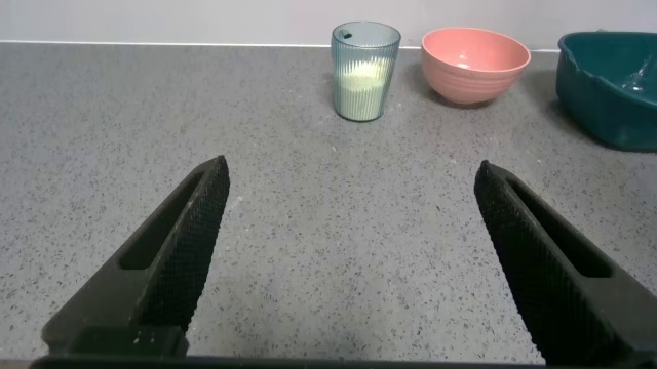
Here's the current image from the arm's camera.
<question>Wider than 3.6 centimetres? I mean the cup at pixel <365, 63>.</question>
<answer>Yep</answer>
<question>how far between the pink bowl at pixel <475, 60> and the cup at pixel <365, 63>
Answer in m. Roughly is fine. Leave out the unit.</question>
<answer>0.23</answer>
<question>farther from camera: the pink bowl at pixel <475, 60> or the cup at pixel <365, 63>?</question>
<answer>pink bowl</answer>
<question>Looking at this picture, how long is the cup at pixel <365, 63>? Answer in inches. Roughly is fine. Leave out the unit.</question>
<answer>5</answer>
